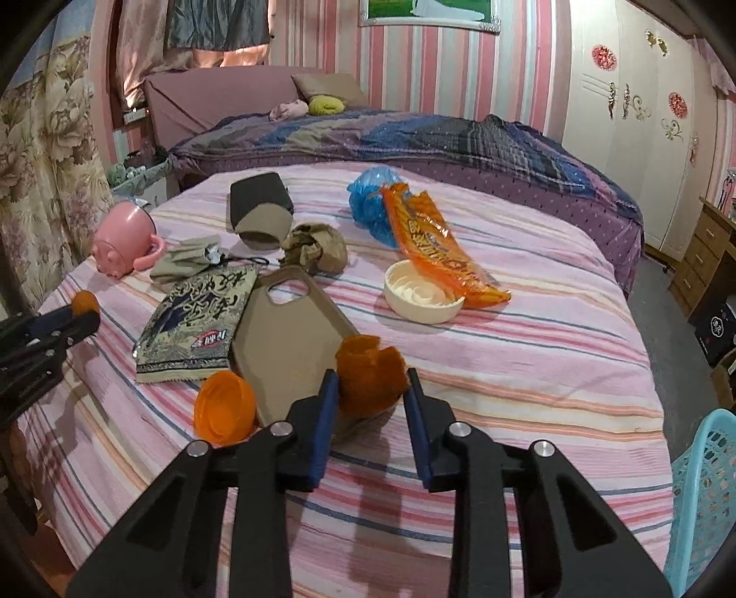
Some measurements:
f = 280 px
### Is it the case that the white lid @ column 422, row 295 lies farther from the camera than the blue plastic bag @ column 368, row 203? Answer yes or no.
No

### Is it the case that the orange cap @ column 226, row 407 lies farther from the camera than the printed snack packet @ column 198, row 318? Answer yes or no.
No

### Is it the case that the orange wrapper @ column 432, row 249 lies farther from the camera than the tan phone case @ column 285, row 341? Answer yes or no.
Yes

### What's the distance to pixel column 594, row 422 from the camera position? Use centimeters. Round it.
12cm

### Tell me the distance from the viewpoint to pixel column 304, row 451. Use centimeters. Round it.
7cm

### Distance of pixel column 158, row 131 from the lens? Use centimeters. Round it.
104cm

